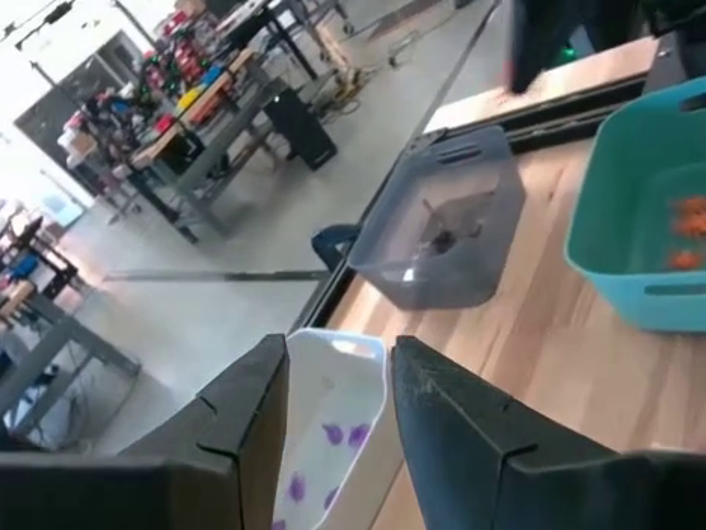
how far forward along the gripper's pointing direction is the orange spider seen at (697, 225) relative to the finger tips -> Around 27.5 cm to go.
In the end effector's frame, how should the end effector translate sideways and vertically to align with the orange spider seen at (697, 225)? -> Move 30.1 cm right and 3.7 cm down.
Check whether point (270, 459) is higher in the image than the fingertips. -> No.
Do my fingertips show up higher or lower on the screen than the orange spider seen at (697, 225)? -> The fingertips are lower in the shot.
